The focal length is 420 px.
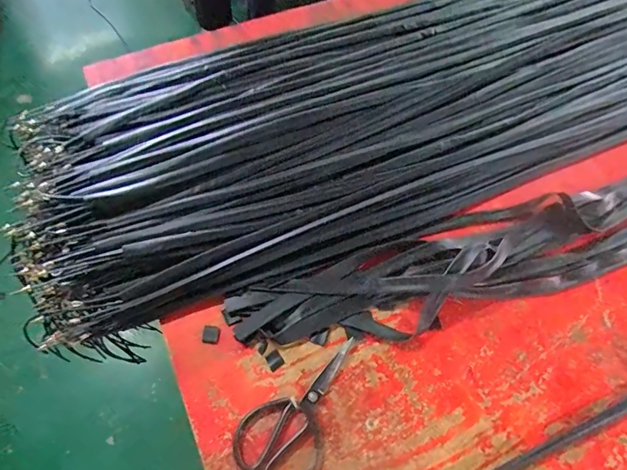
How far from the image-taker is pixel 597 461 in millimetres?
590

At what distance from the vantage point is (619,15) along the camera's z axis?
3.462 feet

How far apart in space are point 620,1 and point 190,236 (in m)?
1.21

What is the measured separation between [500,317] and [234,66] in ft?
2.38

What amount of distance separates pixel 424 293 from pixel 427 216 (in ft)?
0.54

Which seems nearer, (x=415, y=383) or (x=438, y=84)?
(x=415, y=383)

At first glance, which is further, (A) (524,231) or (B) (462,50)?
(B) (462,50)

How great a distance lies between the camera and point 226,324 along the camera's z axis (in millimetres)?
655

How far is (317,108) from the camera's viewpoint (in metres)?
0.85

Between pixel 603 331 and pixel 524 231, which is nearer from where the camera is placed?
pixel 603 331

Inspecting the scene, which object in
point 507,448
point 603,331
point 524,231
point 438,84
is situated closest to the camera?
point 507,448

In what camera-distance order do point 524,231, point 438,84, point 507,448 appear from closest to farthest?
point 507,448 < point 524,231 < point 438,84

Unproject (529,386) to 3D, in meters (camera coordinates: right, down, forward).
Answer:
(0.317, 0.223, 0.633)

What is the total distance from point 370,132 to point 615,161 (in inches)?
18.86

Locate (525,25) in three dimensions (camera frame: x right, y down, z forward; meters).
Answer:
(0.516, -0.512, 1.050)

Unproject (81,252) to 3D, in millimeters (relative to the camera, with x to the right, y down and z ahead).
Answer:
(-367, 28, 655)

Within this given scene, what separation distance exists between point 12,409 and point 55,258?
3.144 feet

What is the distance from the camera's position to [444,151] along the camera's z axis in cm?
80.6

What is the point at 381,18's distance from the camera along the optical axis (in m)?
1.06

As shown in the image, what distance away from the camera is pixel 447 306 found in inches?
26.93

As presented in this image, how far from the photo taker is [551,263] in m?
0.73

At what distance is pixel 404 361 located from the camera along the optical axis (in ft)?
2.10

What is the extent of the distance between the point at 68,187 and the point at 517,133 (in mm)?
839
